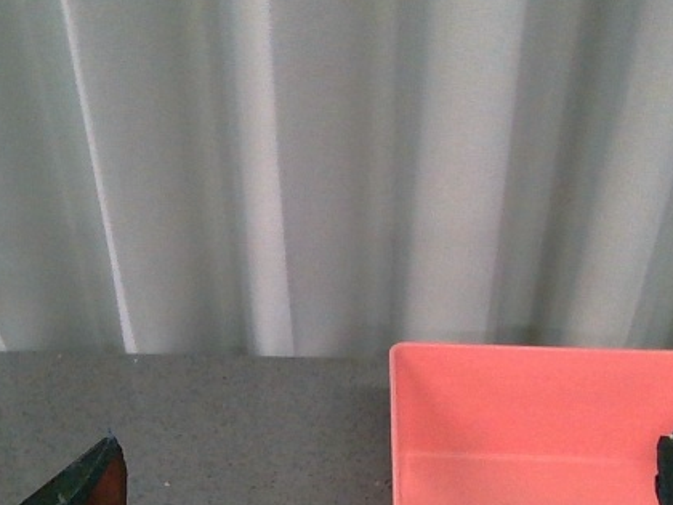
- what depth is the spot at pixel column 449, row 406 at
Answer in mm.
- 495 mm
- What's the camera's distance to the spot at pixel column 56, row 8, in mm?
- 517 mm
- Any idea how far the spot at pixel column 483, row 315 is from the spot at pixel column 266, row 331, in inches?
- 8.6 in
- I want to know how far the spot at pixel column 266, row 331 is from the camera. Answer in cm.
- 65.3 cm
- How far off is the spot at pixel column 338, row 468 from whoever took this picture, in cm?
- 49.9 cm
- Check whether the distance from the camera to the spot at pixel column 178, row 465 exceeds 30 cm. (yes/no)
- yes
